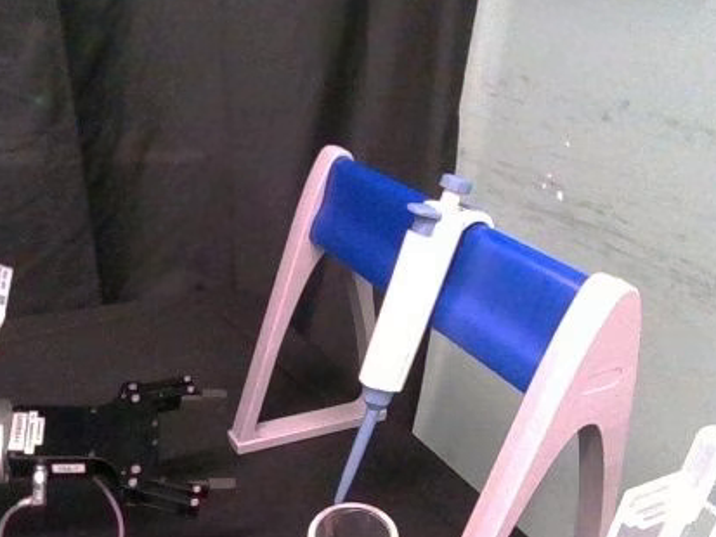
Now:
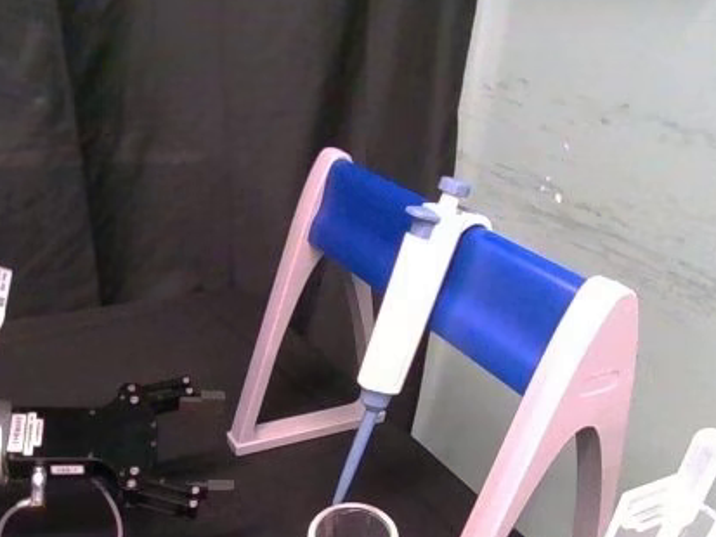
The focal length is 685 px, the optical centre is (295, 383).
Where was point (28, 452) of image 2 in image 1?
[29, 451]
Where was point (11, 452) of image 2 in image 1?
[12, 451]
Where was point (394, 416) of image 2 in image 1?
[395, 414]
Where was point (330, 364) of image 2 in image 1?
[331, 362]
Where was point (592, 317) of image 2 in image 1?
[594, 315]
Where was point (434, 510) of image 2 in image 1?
[435, 508]
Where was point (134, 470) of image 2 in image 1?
[135, 468]
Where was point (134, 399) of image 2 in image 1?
[135, 397]
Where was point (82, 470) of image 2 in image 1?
[83, 468]
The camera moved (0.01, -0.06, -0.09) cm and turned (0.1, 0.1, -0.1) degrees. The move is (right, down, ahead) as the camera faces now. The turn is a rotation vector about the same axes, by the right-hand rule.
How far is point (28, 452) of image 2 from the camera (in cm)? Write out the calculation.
Same point in image 1: (29, 451)
Lens distortion: small
Corrected for the turn = (29, 451) rotated by (-0.1, -0.1, 0.1) degrees = (27, 452)
Disparity in x = 27 - 28 = -1 px, too small to triangulate
Depth ≈ 44.1 cm
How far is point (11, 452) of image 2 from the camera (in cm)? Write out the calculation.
Same point in image 1: (12, 451)
Lens distortion: small
Corrected for the turn = (12, 451) rotated by (-0.1, -0.1, 0.1) degrees = (10, 452)
Disparity in x = 10 - 11 = -1 px, too small to triangulate
Depth ≈ 43.8 cm
